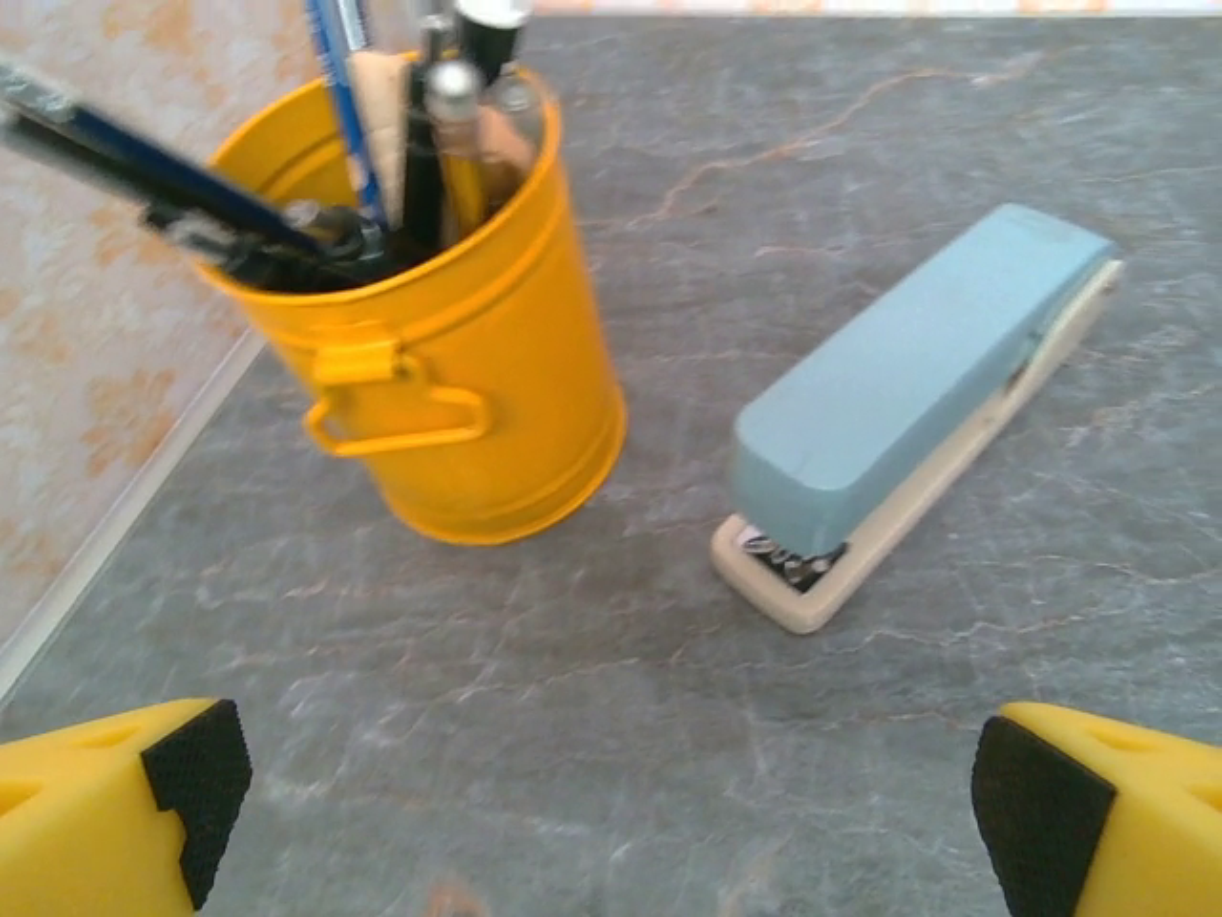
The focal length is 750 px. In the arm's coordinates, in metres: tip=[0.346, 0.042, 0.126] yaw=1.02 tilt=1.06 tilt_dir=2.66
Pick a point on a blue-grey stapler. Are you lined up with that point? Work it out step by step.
Blue-grey stapler: at (917, 392)
Spot straight below the gripper: (676, 860)
Gap right in the picture ≈ 0.067 m
Gap up in the picture ≈ 0.091 m
Picture right, in the arm's axes = (cos(yaw), sin(yaw)) = (cos(1.02), sin(1.02)) = (0.523, 0.852)
Picture up, in the arm's axes = (-sin(yaw), cos(yaw)) = (-0.852, 0.523)
Move = gap right × picture right + gap up × picture up = 0.067 × (0.523, 0.852) + 0.091 × (-0.852, 0.523) = (-0.042, 0.105) m
Target = tip + move = (0.346, 0.042) + (-0.042, 0.105) = (0.304, 0.147) m
Distance to move = √((-0.042)² + 0.105²) = 0.113 m
Lined up (within 0.02 m)? 0.113 ≥ 0.02, so no
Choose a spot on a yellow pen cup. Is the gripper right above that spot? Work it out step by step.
Yellow pen cup: at (430, 325)
Spot straight below the gripper: (676, 860)
Gap right in the picture ≈ -0.042 m
Gap up in the picture ≈ 0.094 m
Picture right, in the arm's axes = (cos(yaw), sin(yaw)) = (cos(1.02), sin(1.02)) = (0.523, 0.852)
Picture up, in the arm's axes = (-sin(yaw), cos(yaw)) = (-0.852, 0.523)
Move = gap right × picture right + gap up × picture up = -0.042 × (0.523, 0.852) + 0.094 × (-0.852, 0.523) = (-0.102, 0.013) m
Target = tip + move = (0.346, 0.042) + (-0.102, 0.013) = (0.244, 0.055) m
Distance to move = √((-0.102)² + 0.013²) = 0.103 m
Lined up (within 0.02 m)? 0.103 ≥ 0.02, so no
